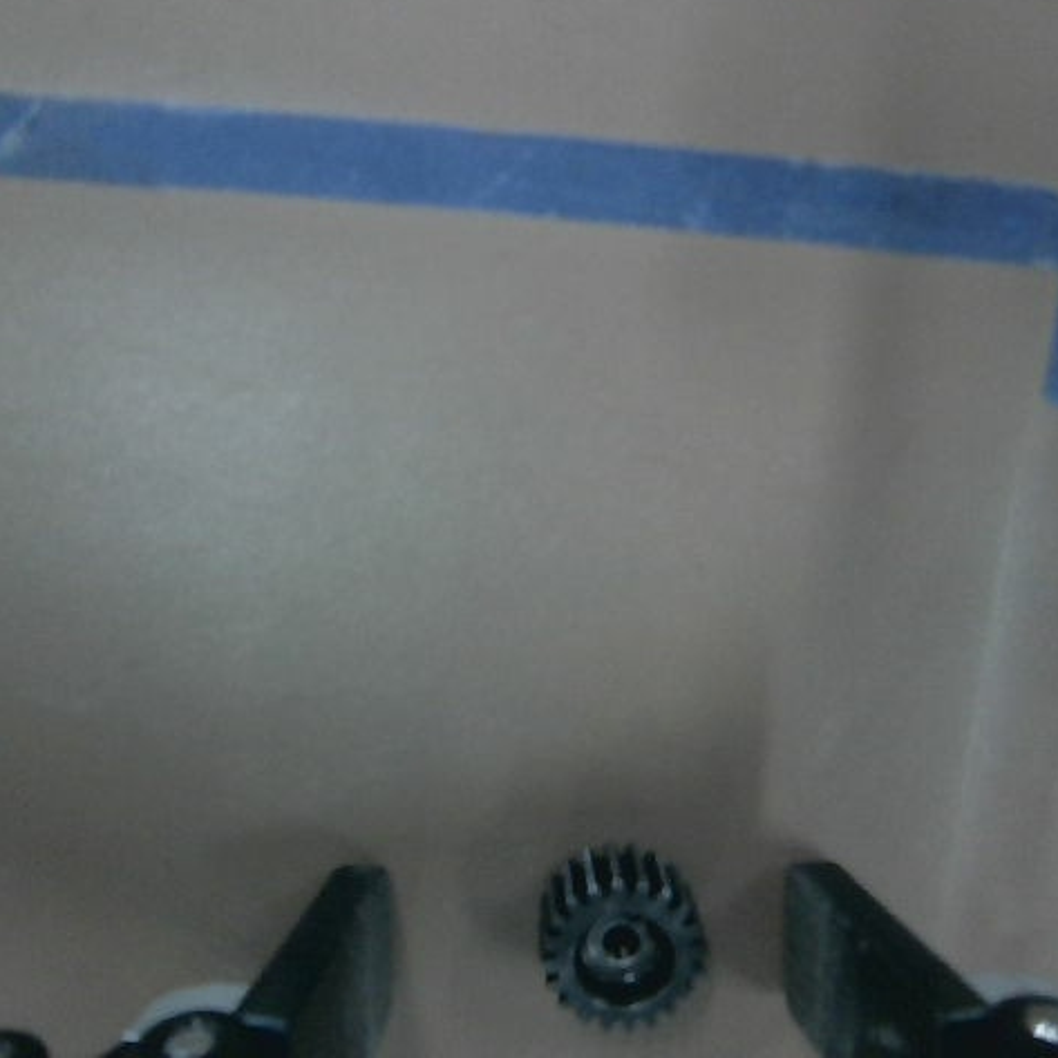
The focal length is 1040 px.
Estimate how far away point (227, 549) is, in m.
0.139
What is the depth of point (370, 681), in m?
0.142
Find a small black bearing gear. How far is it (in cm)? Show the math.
Pixel: (622, 940)
Endpoints: (540, 936), (703, 936)
Span in the image = 703 − 540 = 163 px
Real span ≈ 2.2 cm
Depth = focal length × real span ÷ span in the image = 1040 × 2.2 ÷ 163 = 14.0 cm
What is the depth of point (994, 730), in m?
0.142
